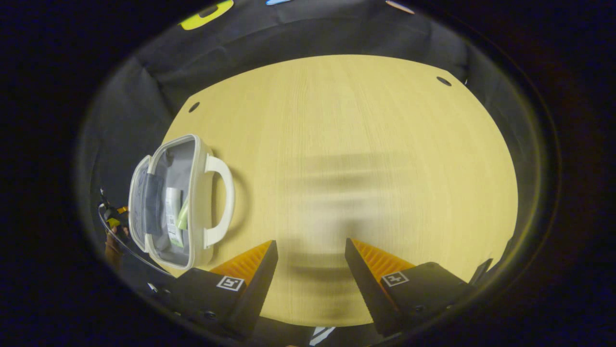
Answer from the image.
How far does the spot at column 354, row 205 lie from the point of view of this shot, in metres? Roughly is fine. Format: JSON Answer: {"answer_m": 0.19}
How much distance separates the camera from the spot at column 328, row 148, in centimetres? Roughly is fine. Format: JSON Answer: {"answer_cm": 23}
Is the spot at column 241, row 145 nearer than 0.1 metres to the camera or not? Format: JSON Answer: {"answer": false}
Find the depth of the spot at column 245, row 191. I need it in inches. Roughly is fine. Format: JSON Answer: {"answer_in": 9}
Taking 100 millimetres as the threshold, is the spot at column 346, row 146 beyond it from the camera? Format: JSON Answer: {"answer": true}
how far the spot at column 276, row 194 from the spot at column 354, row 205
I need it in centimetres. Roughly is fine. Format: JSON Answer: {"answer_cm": 11}
